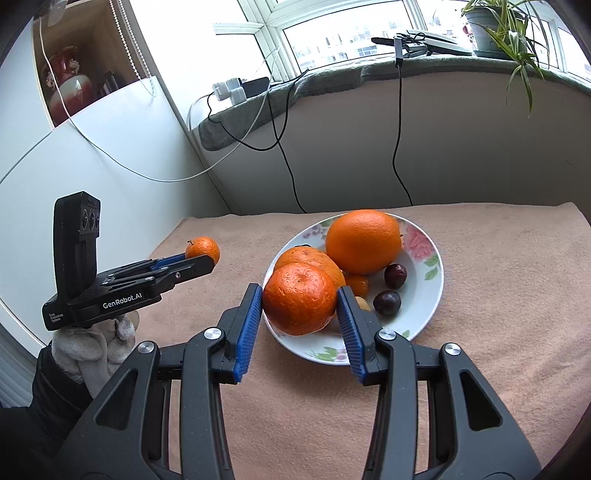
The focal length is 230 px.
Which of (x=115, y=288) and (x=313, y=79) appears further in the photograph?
(x=313, y=79)

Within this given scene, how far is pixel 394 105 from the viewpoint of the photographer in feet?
1.016

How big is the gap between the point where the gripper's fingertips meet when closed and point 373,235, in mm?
96

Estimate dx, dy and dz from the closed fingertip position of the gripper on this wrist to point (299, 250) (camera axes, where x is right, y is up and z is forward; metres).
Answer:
(0.001, 0.022, 0.058)

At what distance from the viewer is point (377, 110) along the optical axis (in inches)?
12.88

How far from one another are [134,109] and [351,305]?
0.590 m

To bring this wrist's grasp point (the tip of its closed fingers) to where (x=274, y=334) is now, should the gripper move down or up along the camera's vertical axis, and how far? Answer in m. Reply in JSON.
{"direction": "down", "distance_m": 0.052}

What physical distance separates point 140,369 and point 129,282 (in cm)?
12.0

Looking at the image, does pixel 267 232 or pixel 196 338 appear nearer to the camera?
pixel 196 338

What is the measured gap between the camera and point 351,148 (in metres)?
0.393

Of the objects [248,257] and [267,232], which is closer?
[248,257]

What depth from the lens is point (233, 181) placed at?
22.73 inches

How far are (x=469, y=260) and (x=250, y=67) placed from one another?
3.466 feet

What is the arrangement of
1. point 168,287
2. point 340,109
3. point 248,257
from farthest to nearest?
point 340,109 → point 248,257 → point 168,287

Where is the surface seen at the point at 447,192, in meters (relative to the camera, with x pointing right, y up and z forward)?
(0.294, 0.078, 0.368)

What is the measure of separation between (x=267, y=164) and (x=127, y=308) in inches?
16.79

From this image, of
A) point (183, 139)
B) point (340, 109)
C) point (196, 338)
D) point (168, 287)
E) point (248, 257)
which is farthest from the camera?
point (183, 139)

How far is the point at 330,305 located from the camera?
10.9 cm

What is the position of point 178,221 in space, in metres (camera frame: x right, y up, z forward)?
(-0.299, 0.029, 0.523)

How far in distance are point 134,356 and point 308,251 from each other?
0.148 meters

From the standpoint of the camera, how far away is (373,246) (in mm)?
191

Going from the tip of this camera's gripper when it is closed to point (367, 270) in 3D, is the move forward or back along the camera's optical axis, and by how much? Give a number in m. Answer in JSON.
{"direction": "forward", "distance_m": 0.074}

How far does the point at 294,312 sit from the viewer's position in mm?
103

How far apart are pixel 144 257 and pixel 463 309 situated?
1.876ft

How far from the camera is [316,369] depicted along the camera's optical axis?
17.4 centimetres

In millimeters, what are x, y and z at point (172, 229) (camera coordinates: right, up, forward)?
(-309, 10, 506)

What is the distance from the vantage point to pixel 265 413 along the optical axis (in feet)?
0.494
